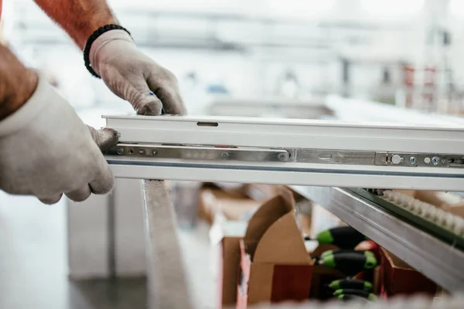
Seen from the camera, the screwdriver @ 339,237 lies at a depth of 163.9 cm.
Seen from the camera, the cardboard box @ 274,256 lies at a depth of 146.5 cm.
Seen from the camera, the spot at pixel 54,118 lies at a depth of 113.3 cm.
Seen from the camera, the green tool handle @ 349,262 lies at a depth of 148.3 cm.
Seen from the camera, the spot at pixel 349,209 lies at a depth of 136.2 cm.
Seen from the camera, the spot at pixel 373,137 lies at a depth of 126.8 cm.
